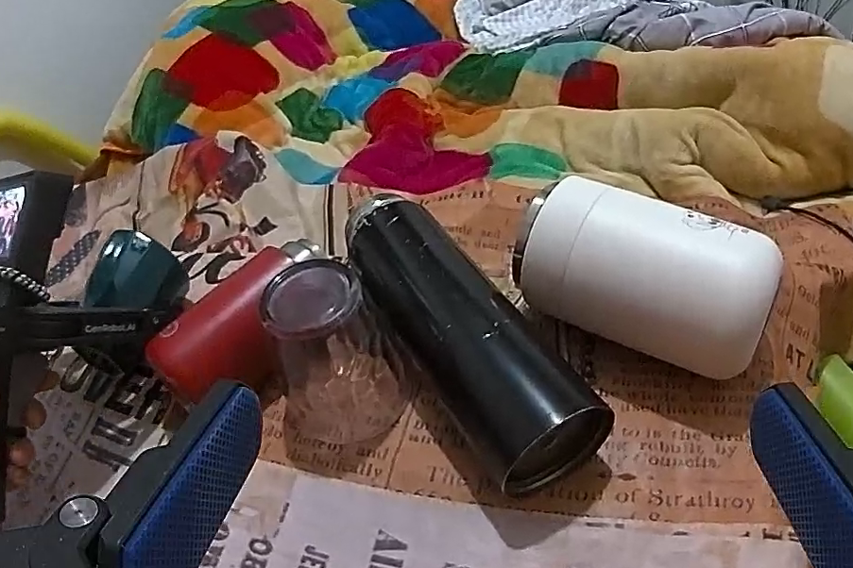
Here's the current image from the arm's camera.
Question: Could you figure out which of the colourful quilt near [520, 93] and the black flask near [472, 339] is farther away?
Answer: the colourful quilt

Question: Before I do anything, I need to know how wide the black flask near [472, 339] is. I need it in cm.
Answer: 5.7 centimeters

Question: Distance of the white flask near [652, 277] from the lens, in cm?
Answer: 28.5 centimeters

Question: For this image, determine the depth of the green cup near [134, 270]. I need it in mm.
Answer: 339 millimeters

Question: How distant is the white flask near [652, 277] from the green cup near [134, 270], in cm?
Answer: 32.7 centimeters

